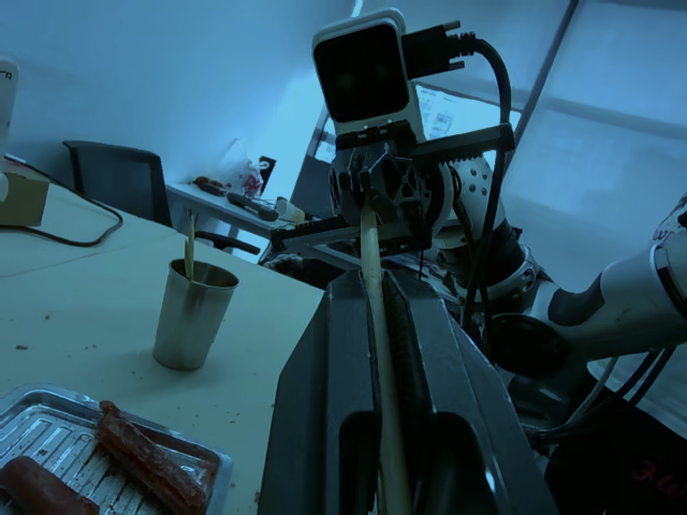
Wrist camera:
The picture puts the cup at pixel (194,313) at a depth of 36.7 cm.
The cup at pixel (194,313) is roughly 5.4 cm across.
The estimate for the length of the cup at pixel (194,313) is 10.2 cm.
